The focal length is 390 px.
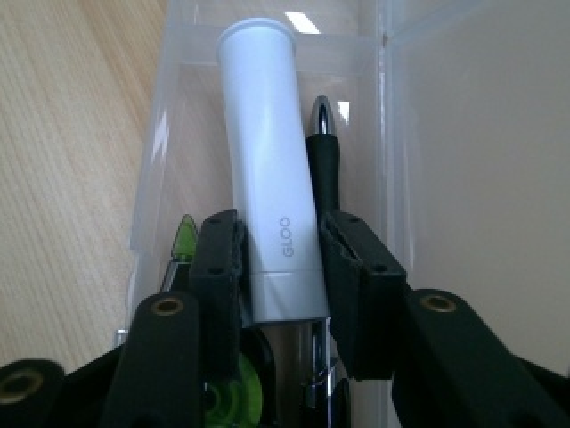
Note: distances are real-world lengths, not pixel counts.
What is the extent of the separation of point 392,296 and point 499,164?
0.10m

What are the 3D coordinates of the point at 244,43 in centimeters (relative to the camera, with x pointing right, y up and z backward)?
(-1.1, 4.5, -10.2)

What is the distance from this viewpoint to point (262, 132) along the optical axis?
95 millimetres

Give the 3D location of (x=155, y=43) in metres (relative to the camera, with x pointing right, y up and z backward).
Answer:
(-0.049, 0.064, -0.142)

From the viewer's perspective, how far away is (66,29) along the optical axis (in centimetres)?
14.0

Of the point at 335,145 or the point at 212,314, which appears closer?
the point at 212,314

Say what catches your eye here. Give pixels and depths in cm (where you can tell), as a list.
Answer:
- clear wall [396, 134]
- glue stick [269, 179]: 9.3 cm
- black pen [323, 164]: 11.0 cm

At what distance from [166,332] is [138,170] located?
0.275 ft

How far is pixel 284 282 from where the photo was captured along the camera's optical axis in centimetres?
8.9

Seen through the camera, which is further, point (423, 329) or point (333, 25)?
point (333, 25)

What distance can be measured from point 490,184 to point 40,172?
156 millimetres

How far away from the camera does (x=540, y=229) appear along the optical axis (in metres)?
0.14

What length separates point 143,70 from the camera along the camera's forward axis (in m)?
0.14

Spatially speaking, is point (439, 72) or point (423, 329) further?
point (439, 72)

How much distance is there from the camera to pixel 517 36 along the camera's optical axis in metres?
0.16

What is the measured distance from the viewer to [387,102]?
145mm

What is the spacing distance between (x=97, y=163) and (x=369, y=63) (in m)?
0.11

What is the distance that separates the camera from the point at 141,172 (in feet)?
0.42
